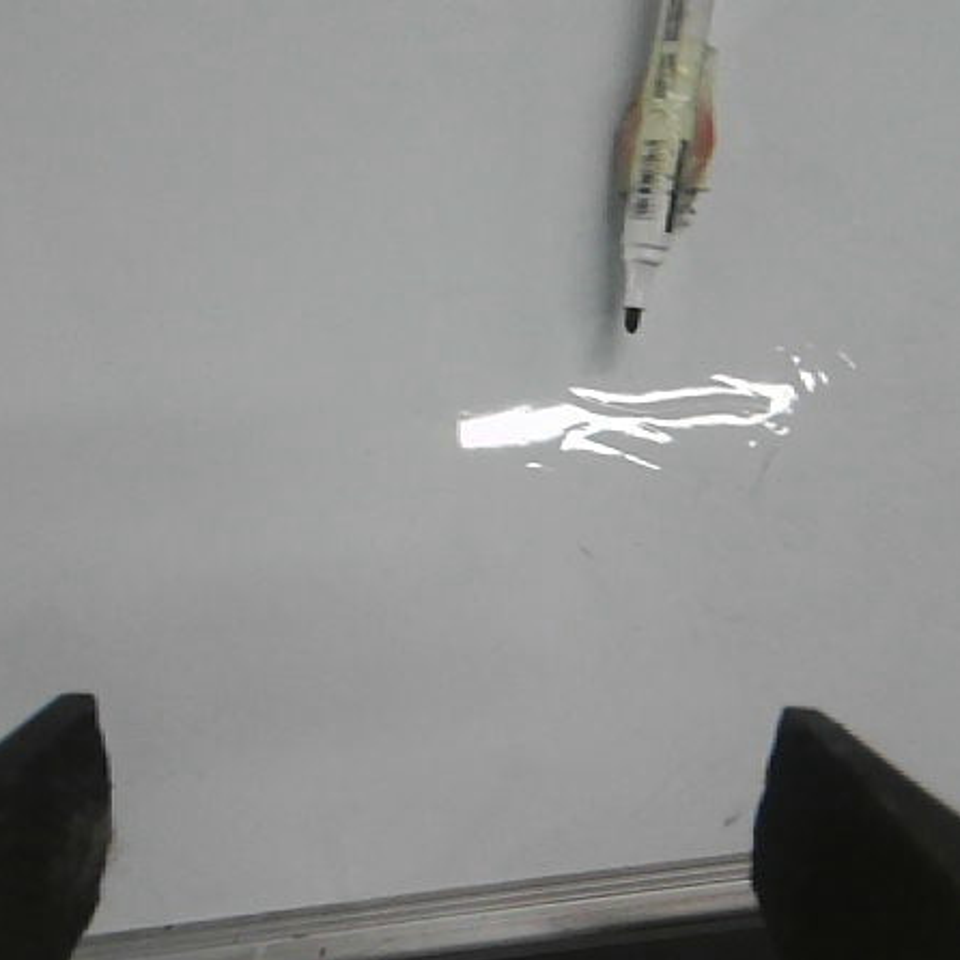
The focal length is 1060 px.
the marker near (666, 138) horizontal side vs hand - right
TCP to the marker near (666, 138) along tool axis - 23.2cm
